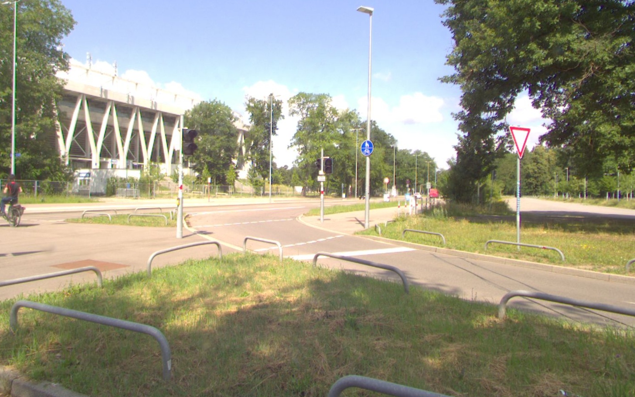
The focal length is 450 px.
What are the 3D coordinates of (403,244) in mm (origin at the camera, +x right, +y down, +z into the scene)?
(2457, 1286, 13348)

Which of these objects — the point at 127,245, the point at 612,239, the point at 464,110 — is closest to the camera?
the point at 127,245

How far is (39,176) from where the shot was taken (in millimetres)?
44698

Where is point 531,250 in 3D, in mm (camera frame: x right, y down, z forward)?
(5310, 1227, 11833)

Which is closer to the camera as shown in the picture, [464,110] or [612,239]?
[612,239]

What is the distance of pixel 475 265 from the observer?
1007cm

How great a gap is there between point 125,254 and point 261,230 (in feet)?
25.0

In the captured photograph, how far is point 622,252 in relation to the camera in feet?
39.1

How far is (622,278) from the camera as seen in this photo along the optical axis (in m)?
8.80

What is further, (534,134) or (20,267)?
(534,134)

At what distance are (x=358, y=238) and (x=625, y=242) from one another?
7.53 m

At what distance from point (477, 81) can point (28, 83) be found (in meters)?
40.7

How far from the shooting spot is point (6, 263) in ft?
26.1

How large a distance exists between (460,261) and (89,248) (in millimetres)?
8624

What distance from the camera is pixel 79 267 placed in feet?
25.5

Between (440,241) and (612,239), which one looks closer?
(440,241)

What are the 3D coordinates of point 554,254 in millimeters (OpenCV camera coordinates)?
(5542, 1264, 11226)

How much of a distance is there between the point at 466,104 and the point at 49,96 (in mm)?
45567

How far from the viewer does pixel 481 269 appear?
9604 millimetres

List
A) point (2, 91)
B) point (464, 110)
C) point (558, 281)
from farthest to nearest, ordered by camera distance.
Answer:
1. point (2, 91)
2. point (464, 110)
3. point (558, 281)

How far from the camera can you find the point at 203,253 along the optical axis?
984cm

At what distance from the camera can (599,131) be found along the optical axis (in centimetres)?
1539

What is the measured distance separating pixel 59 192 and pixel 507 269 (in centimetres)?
4770
